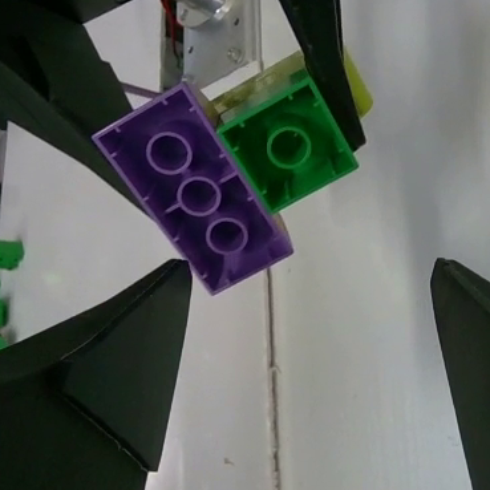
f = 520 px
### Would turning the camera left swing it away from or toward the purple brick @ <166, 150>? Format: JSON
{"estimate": "toward"}

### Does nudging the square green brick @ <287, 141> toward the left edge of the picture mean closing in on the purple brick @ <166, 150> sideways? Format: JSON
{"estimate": "yes"}

